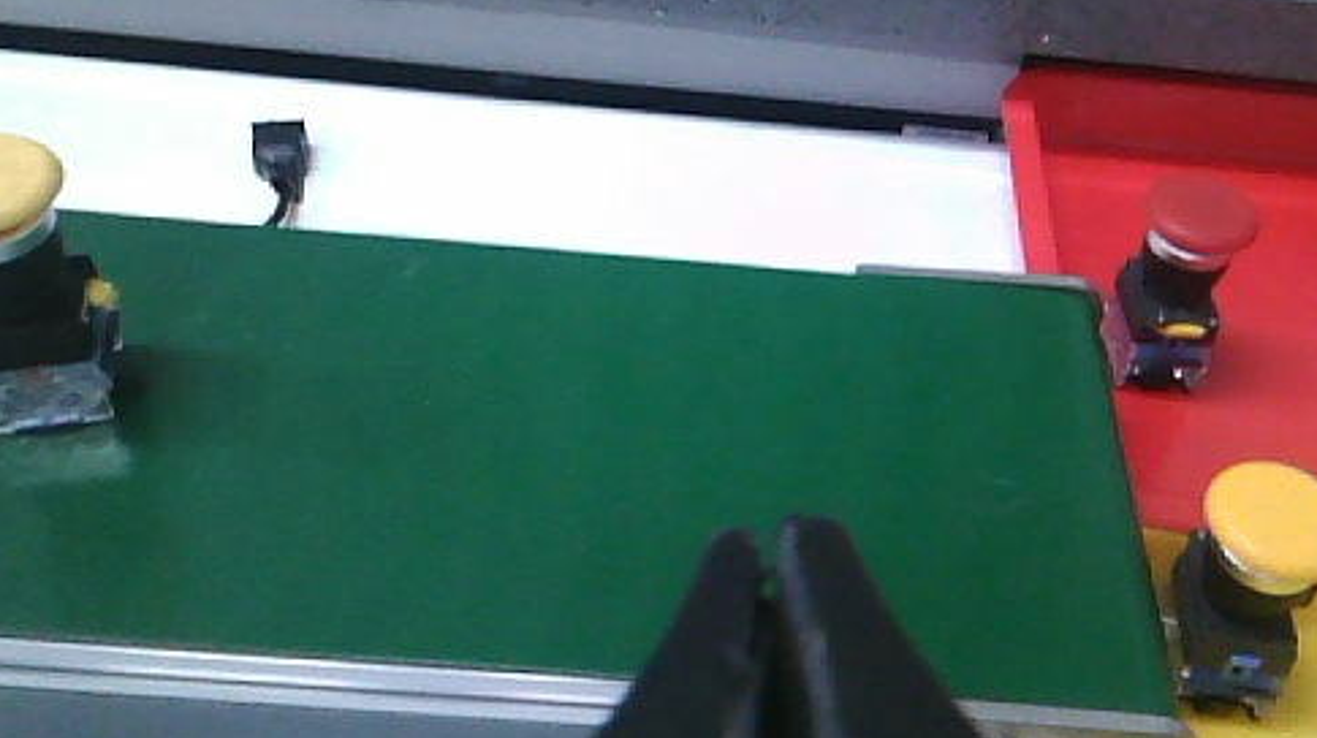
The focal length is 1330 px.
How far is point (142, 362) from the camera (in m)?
0.372
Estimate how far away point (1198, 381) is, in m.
0.486
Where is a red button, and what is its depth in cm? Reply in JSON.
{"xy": [1201, 212], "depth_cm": 44.7}
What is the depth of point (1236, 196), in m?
0.453
